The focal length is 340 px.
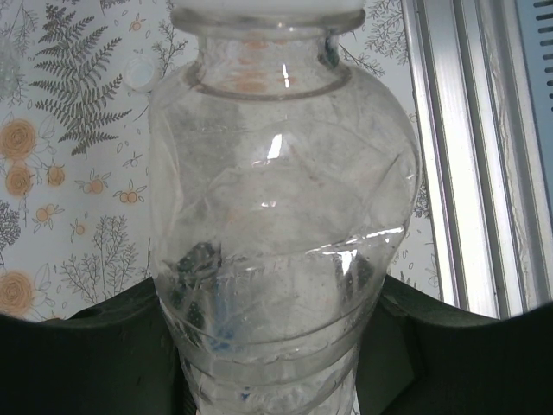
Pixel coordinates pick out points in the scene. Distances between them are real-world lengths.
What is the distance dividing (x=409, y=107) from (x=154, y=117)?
23.0cm

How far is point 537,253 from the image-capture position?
0.263 meters

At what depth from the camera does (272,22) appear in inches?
12.01

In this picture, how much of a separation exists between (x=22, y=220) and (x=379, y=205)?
1.086ft

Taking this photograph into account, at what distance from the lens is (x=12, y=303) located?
31.3 cm

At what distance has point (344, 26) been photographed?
0.990ft

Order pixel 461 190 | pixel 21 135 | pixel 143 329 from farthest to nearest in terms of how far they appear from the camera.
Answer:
pixel 21 135
pixel 461 190
pixel 143 329

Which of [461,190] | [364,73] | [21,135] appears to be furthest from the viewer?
[21,135]

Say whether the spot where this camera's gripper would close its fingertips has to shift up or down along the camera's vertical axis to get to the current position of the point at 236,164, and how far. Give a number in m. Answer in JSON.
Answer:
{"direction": "up", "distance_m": 0.057}

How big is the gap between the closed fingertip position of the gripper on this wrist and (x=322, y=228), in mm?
142

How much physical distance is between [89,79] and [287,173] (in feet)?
0.696

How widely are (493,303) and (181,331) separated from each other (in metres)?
0.263

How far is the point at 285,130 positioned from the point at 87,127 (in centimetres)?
18.8

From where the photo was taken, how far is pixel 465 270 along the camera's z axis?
269mm

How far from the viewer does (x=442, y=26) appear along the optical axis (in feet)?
0.936

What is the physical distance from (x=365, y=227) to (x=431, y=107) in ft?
0.376

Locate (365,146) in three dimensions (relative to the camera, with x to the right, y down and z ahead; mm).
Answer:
(79, -53, 289)

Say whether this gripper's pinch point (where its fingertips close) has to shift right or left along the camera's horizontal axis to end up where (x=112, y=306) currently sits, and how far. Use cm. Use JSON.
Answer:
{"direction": "left", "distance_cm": 4.0}

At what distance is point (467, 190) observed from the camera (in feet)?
0.896

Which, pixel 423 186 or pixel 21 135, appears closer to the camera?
pixel 423 186

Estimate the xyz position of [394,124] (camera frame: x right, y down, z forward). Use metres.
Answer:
(0.104, -0.071, 0.289)

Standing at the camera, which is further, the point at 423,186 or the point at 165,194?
the point at 165,194

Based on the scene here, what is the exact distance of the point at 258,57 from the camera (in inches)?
12.11

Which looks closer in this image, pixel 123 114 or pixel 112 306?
pixel 112 306

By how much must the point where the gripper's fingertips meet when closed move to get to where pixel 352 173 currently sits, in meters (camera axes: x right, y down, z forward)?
(0.067, -0.048, 0.140)

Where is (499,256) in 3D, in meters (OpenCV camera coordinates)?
(0.180, 0.038, 0.267)

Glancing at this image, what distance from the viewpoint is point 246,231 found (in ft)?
0.956
